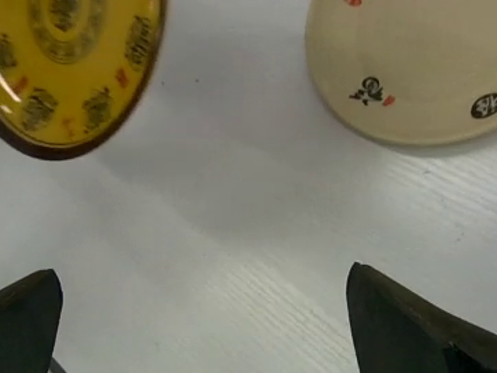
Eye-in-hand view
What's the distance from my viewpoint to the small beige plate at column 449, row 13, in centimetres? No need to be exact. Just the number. 31
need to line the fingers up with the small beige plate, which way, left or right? right
